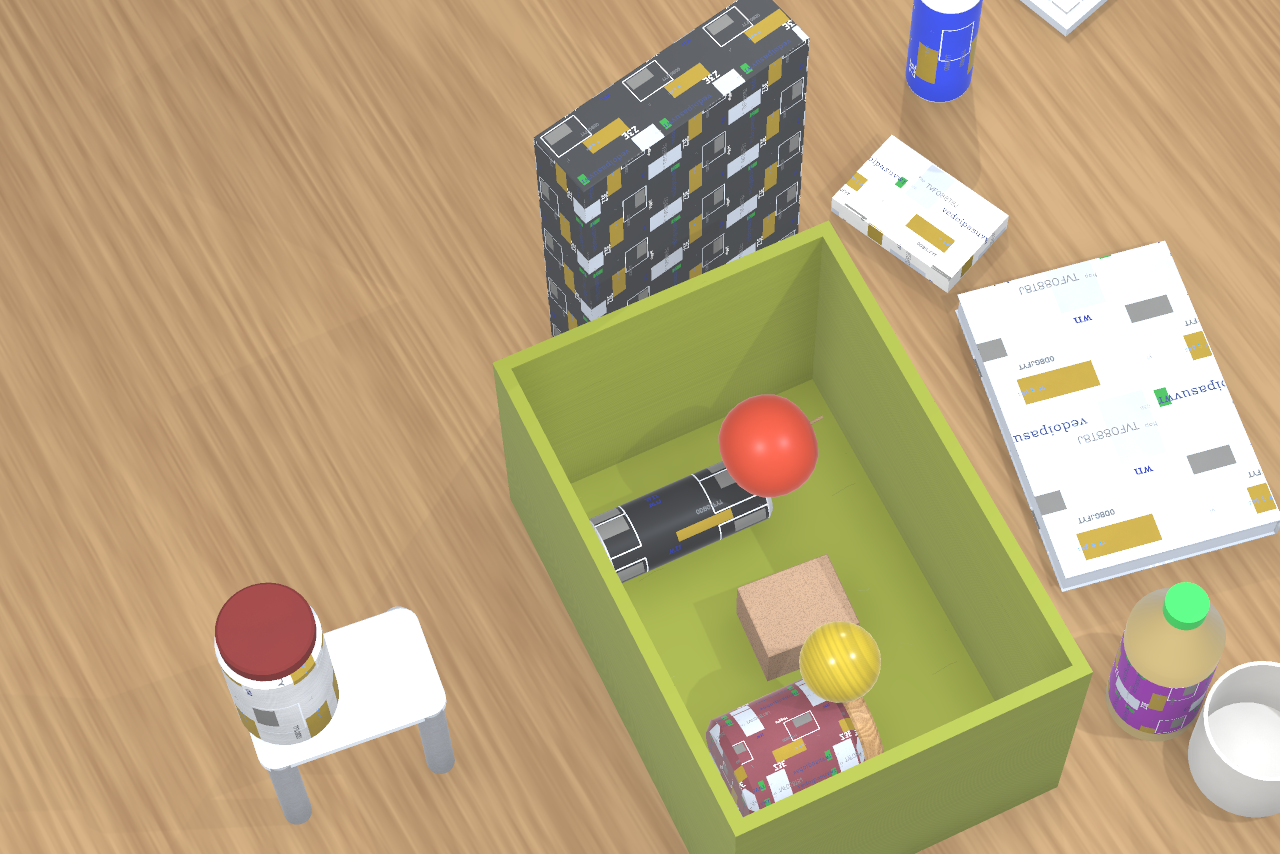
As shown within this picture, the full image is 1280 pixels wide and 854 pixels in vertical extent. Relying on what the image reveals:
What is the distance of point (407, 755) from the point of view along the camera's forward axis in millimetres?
2186

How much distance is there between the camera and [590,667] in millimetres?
2214

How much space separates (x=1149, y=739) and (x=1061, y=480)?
205 millimetres

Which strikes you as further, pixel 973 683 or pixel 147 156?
pixel 147 156

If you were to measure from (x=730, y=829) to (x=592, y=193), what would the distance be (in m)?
0.450

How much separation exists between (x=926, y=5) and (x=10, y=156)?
740 millimetres

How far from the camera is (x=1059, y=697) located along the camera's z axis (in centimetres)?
198.4

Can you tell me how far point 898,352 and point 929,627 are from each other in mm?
247

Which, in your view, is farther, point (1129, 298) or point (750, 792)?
point (1129, 298)

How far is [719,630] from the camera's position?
2.223m

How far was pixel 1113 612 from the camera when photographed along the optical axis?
222.7 centimetres

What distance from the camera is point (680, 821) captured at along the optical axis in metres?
2.125

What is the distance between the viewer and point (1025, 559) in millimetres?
2007

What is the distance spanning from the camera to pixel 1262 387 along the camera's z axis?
2308mm

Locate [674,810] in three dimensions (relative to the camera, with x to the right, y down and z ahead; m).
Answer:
(0.024, 0.271, 2.131)

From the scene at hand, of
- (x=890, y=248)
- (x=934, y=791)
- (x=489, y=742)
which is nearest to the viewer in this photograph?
(x=934, y=791)

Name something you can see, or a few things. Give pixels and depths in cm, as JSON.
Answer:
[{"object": "bottle", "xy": [1165, 662], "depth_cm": 206.7}, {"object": "box", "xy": [919, 213], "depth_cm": 235.7}]

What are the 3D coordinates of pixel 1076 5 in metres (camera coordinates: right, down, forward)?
(0.355, -0.342, 2.450)
